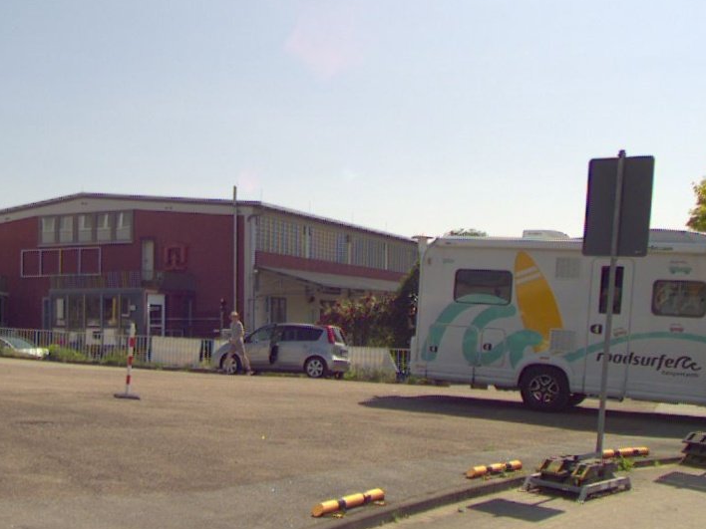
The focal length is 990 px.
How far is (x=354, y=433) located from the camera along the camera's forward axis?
10.9 m

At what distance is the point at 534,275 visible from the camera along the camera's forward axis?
1643 cm

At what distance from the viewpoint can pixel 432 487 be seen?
8170 mm

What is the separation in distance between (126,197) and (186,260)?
16.9ft

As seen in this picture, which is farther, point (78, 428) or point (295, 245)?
point (295, 245)

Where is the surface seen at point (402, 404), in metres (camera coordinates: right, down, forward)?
(0.70, 2.06, 15.35)

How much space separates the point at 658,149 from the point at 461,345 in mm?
7436

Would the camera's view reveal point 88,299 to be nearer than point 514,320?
No

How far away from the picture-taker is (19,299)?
55.3 metres

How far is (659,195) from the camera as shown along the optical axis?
971 centimetres

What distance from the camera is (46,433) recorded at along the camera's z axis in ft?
27.4

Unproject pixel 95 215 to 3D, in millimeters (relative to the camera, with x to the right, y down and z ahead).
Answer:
(-14247, -2675, 53619)

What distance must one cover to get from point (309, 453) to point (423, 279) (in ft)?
26.7

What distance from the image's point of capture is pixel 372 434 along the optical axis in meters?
11.0

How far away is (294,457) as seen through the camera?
28.8ft

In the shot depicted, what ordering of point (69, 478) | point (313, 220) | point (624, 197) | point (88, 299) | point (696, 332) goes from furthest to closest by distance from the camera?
point (313, 220), point (88, 299), point (696, 332), point (624, 197), point (69, 478)

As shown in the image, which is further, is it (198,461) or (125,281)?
(125,281)

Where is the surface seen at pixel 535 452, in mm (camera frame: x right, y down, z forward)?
(1825, 1872, 10638)

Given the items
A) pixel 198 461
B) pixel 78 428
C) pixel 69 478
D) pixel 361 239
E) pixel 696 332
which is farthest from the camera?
pixel 361 239

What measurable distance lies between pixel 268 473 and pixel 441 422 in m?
5.28

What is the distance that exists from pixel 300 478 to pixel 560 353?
29.9 feet

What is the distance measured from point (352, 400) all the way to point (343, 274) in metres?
43.2

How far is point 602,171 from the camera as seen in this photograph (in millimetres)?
10045
